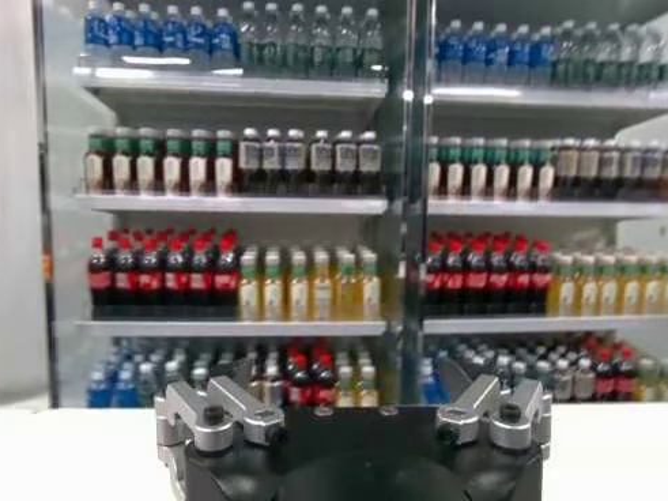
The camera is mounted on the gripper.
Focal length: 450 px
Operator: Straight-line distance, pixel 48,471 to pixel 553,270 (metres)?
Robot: I'd say 1.419 m.
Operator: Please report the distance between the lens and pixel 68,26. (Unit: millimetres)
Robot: Estimated at 1183 mm.
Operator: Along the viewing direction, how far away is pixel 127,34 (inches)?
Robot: Around 50.5 in.
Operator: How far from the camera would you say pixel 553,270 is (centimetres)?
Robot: Depth: 144.9 cm.
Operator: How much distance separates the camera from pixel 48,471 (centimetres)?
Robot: 45.6 cm or so.
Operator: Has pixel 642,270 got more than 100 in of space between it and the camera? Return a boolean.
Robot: false
